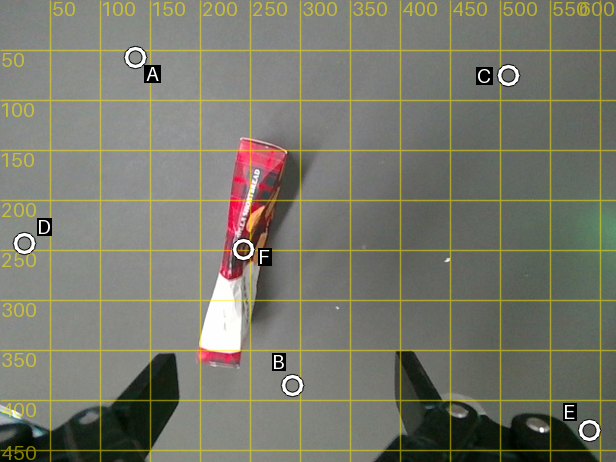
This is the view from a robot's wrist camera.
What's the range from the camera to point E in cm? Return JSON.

{"estimate_cm": 55.7}

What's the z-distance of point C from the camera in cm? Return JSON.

{"estimate_cm": 42.7}

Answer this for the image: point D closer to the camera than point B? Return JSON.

{"estimate": true}

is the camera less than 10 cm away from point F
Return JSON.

{"estimate": false}

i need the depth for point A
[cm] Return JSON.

{"estimate_cm": 38.2}

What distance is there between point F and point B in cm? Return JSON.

{"estimate_cm": 24.0}

